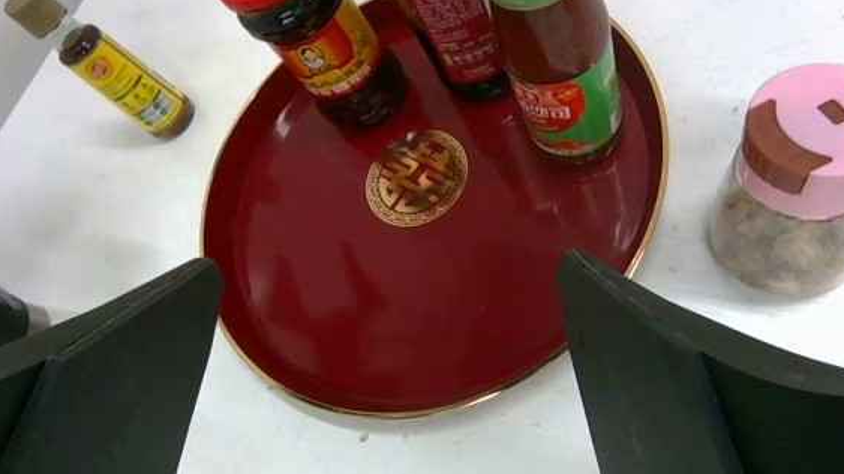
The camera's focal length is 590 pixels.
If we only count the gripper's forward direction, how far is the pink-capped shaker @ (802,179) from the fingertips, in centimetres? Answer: About 4.7 cm, forward only.
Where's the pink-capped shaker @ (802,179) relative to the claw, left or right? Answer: Right for the pink-capped shaker @ (802,179).
